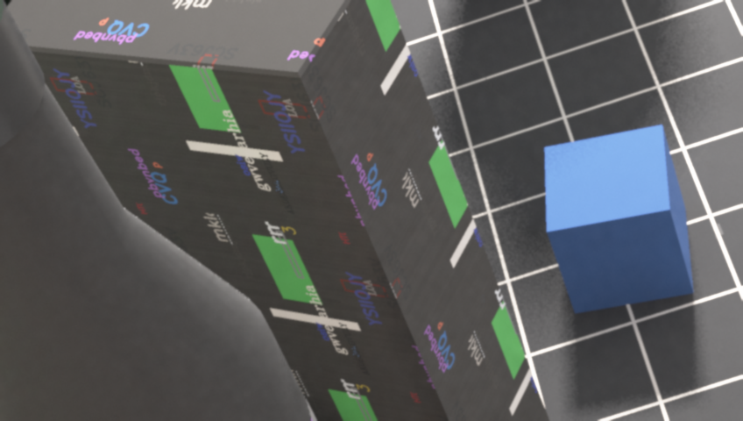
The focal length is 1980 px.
The camera depth at the cube near (617, 219) is 53.2 cm.
Judging by eye, pixel (603, 227) is 53.4 cm from the camera.
Seen from the camera, of pixel (573, 47) and pixel (267, 13) the further one is pixel (573, 47).
Seen from the camera, pixel (136, 224) lies at a depth of 36.6 cm.
The camera is separated from pixel (523, 316) by 56.4 cm.
Pixel (543, 101) lies at roughly 62.6 cm from the camera.
In this image, the depth of pixel (527, 63) is roughly 64.2 cm.
